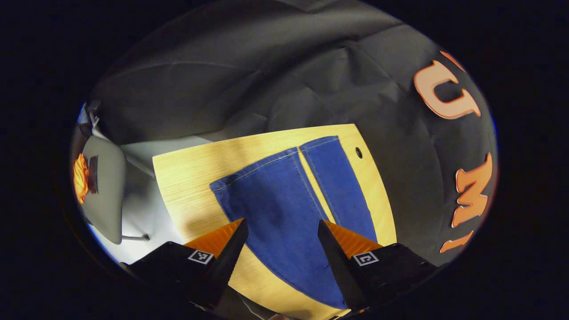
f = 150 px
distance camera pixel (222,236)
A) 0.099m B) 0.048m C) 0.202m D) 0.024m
A
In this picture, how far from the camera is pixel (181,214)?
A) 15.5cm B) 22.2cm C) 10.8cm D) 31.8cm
A
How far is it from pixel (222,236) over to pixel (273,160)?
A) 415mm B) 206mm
B
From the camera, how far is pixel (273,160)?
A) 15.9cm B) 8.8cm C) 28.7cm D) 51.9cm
C
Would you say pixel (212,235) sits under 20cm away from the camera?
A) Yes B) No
A
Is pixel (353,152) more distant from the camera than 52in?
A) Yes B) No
B
